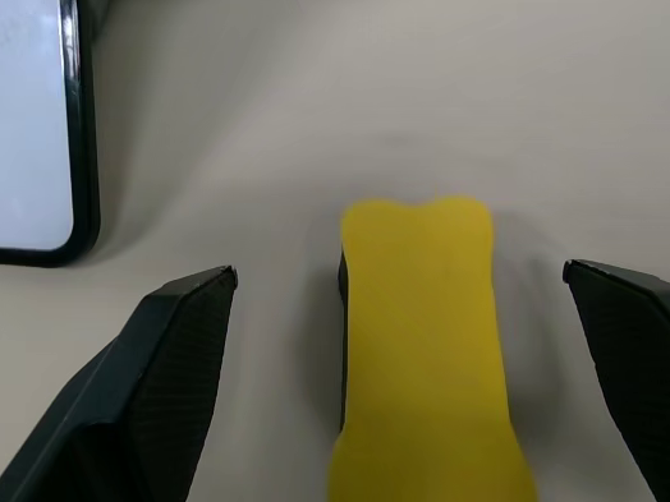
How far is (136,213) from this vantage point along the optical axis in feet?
0.45

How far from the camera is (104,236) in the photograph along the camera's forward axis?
0.14 meters

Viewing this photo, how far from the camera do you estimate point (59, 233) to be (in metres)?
0.13

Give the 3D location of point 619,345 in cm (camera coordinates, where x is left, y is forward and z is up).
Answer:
(-4.7, 8.3, -1.6)

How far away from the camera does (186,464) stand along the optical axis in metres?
0.08

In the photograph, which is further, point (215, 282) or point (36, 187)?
point (36, 187)

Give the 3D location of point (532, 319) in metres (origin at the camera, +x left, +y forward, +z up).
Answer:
(-0.047, 0.119, -0.016)

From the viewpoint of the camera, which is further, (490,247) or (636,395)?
(490,247)

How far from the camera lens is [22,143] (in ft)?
0.42

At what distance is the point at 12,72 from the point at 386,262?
4.14 inches

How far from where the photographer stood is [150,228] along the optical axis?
0.14m

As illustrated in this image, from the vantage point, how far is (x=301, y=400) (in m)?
0.11

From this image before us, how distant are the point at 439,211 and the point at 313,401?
5.1 centimetres

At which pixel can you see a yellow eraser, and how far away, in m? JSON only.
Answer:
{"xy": [428, 360], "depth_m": 0.099}

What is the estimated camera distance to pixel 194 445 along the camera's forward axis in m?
0.08

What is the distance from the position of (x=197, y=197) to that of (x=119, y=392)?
8.2cm

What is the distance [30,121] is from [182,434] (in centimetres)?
9.6
